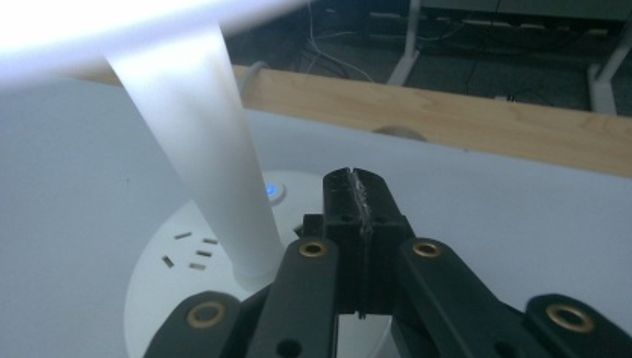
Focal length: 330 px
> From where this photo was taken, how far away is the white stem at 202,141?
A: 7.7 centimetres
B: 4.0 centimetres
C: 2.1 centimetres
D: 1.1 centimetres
A
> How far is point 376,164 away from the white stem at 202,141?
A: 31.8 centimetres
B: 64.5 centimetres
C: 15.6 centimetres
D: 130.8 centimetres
C
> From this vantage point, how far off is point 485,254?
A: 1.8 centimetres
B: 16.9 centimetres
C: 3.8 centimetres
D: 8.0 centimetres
B
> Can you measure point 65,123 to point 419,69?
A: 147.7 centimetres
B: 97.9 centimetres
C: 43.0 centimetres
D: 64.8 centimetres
A
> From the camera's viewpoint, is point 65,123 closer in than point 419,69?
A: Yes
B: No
A
